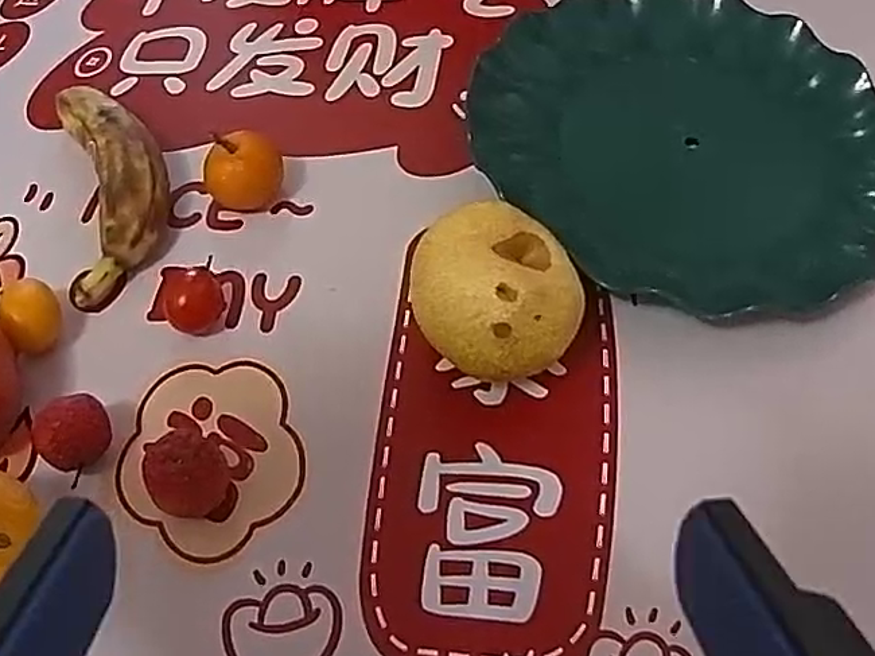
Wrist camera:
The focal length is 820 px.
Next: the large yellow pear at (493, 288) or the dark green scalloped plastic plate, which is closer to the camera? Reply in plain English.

the large yellow pear

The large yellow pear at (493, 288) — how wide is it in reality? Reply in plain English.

That'd be about 7 centimetres.

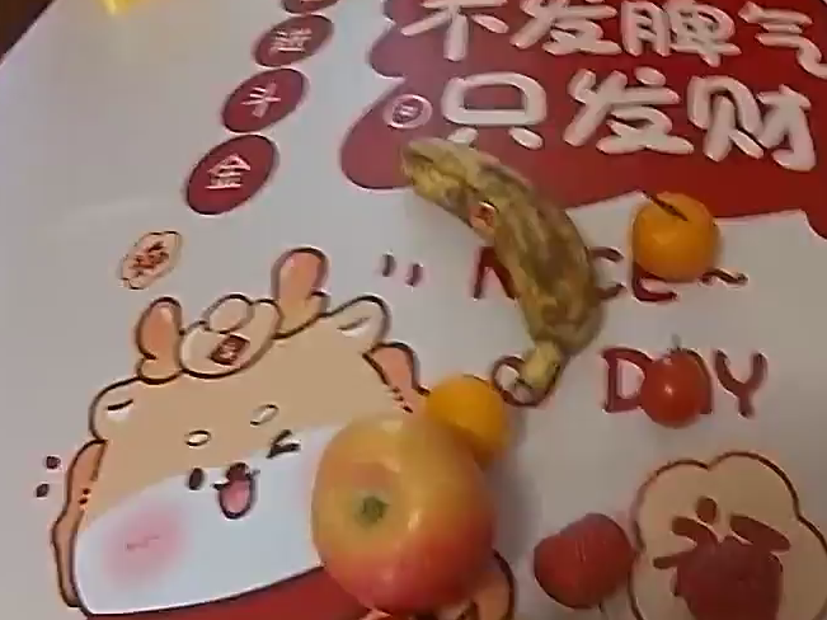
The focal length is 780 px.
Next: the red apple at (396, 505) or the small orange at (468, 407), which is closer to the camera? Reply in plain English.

the red apple

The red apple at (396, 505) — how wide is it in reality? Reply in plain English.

That'd be about 6 centimetres.

